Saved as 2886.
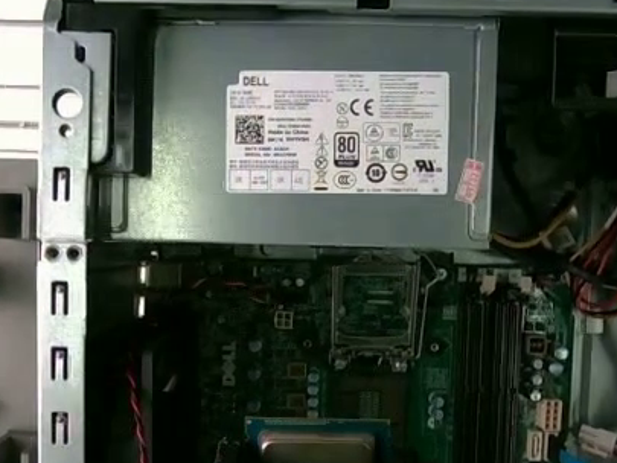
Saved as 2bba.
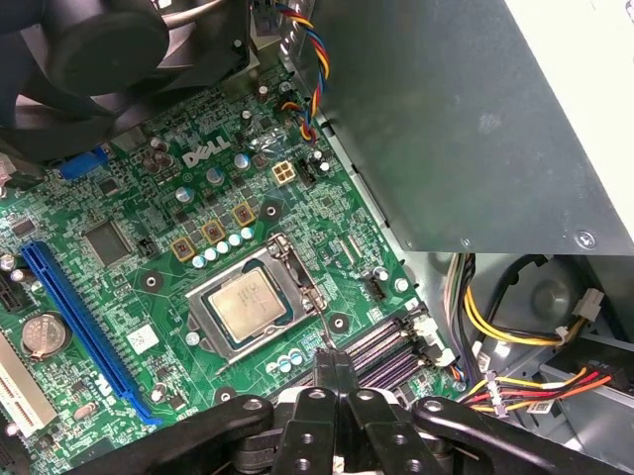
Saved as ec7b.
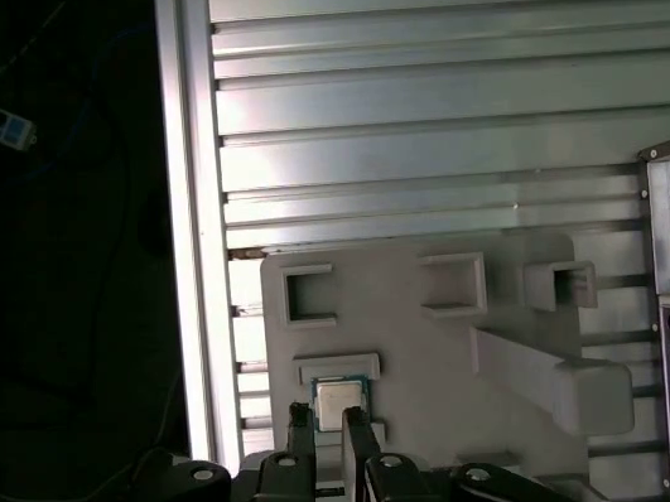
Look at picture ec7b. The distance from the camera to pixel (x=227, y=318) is three hundred forty-six millimetres.
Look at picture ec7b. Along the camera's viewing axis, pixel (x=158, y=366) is one thousand one hundred sixty-nine millimetres out.
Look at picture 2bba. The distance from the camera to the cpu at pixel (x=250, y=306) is two hundred twelve millimetres.
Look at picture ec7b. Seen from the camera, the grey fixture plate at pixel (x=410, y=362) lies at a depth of three hundred forty-five millimetres.
